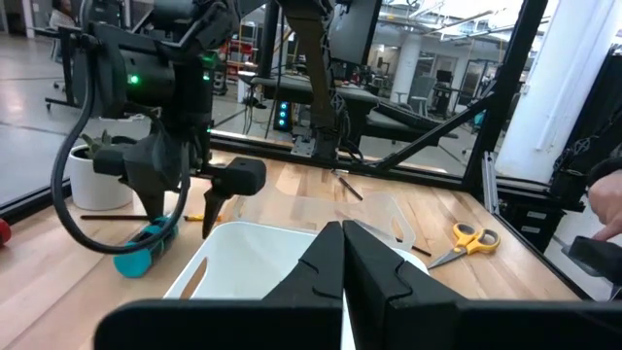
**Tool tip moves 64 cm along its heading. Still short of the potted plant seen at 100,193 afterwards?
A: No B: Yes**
A: No

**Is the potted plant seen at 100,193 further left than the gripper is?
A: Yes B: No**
A: Yes

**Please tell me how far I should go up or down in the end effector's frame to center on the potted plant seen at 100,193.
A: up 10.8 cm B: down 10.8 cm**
B: down 10.8 cm

